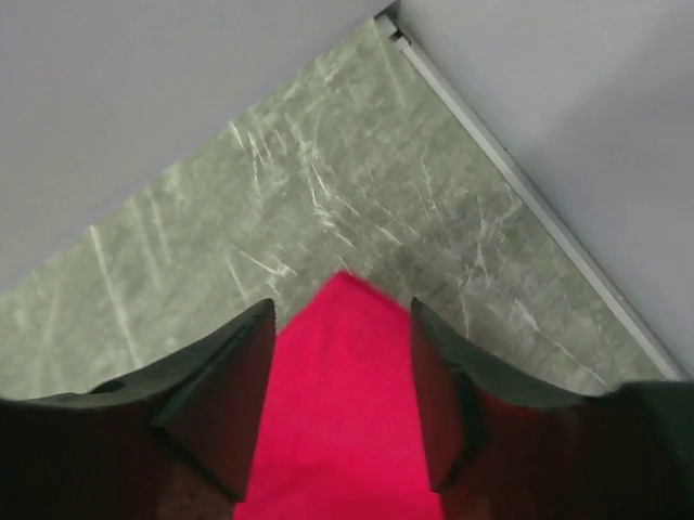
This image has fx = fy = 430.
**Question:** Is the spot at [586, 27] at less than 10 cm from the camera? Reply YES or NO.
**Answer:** NO.

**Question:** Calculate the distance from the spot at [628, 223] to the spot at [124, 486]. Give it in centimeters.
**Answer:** 34.5 cm.

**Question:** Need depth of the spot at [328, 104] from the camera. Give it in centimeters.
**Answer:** 39.0 cm.

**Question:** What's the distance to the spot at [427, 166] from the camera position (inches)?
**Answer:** 15.0 in.

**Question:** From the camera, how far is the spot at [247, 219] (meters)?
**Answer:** 0.386 m.

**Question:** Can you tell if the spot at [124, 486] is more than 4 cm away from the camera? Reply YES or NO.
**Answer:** YES.

